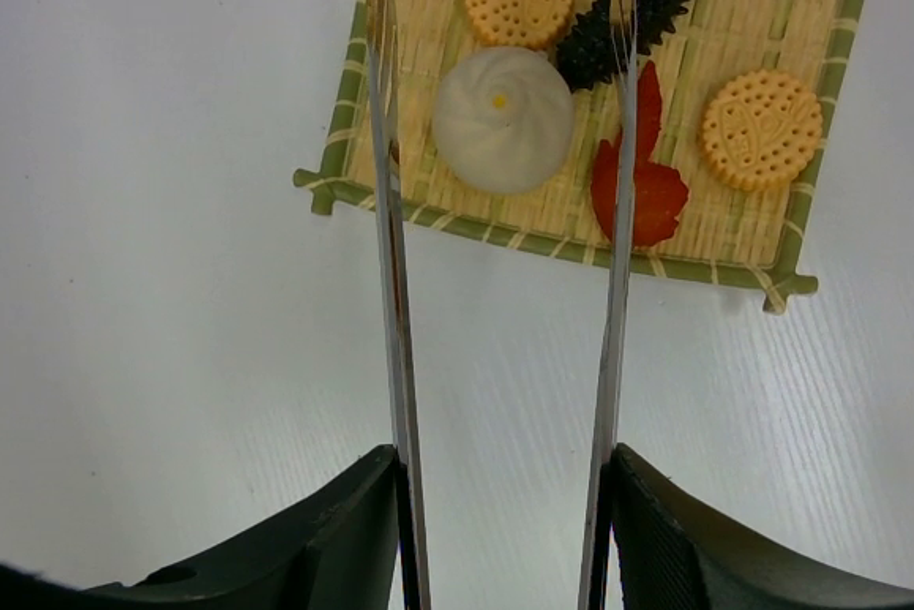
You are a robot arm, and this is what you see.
Would you mind estimating how wide the white bun located at (504,119) is?
A. 58 mm
B. 33 mm

A. 58 mm

depth of the white bun located at (504,119)
A. 356 mm
B. 241 mm

B. 241 mm

From this vantage point, how far off is the yellow mat located at (726,239)?
A. 148 mm
B. 263 mm

B. 263 mm

